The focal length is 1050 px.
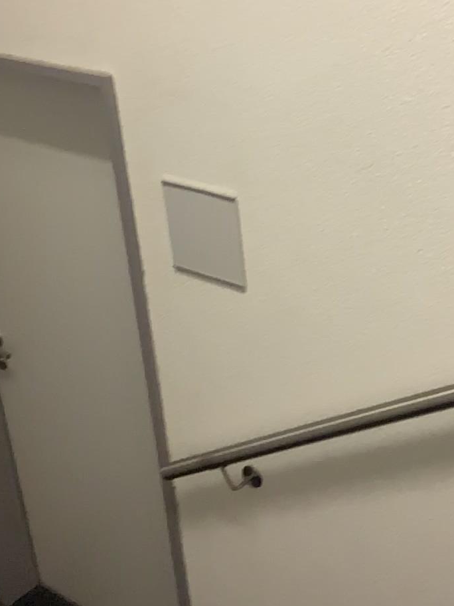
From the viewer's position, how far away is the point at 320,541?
2.50m

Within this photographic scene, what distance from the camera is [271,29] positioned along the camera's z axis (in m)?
1.93

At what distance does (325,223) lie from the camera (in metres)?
2.05

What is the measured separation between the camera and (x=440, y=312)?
6.44ft

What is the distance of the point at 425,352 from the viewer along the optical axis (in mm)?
2027

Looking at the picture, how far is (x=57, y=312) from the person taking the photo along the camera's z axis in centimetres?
309

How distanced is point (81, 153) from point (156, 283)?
46 centimetres

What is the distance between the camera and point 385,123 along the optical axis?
6.07 feet

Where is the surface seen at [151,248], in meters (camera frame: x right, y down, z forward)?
(-0.17, -0.13, 2.41)

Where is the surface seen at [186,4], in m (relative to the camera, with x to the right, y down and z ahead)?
(-0.08, -0.59, 2.03)

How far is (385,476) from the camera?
227 centimetres

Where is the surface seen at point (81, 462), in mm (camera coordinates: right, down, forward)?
(-446, 488, 3352)

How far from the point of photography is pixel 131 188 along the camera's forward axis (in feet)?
7.83
